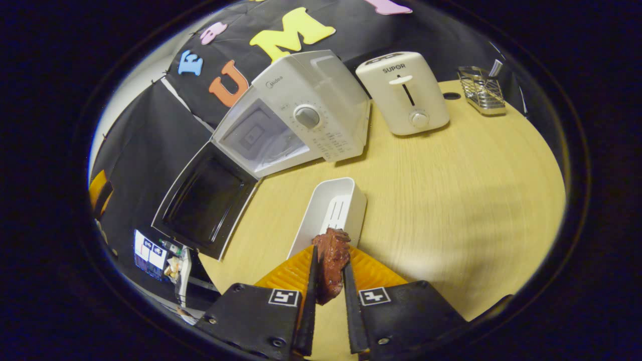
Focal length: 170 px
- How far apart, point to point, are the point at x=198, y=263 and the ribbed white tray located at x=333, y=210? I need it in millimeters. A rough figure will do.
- ~1326 millimeters
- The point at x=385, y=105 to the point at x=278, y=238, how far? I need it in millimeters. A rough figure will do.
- ~338 millimeters
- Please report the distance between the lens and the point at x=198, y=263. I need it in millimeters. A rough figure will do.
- ~824 millimeters
